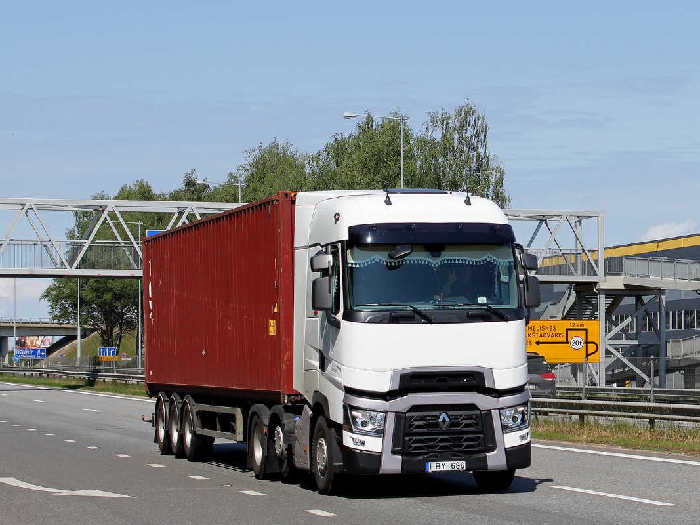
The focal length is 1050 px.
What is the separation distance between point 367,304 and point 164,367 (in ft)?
27.3

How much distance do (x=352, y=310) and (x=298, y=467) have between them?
91.6 inches

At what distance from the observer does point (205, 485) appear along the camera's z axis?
43.5 feet

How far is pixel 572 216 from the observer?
54.5 meters

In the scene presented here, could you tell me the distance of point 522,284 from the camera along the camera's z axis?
1168 centimetres

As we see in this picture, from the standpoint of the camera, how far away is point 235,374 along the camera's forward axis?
14757mm

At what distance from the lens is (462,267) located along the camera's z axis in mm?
11555

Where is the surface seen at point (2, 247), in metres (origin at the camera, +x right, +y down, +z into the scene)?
(-15.32, -0.65, 46.37)

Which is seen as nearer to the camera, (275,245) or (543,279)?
(275,245)

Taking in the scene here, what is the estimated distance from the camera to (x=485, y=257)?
460 inches

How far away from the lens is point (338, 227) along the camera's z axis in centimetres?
1179

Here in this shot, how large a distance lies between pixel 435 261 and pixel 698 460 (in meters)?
6.27

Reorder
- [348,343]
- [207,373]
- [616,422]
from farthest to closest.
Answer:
[616,422] > [207,373] > [348,343]

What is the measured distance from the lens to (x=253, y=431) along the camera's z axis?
14.1 m

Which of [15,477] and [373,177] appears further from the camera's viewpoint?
[373,177]

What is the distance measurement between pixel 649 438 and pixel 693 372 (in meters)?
13.4

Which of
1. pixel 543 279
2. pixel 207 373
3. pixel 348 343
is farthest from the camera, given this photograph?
pixel 543 279

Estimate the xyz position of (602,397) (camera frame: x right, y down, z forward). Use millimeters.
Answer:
(8047, 4296, 33270)

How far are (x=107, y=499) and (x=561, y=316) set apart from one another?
49.3 meters

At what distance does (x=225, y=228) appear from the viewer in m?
15.4

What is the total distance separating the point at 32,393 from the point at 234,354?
3924cm

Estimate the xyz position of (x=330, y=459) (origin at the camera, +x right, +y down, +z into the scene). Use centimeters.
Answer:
(-21, 216, 1148)

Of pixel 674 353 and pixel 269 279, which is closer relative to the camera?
pixel 269 279
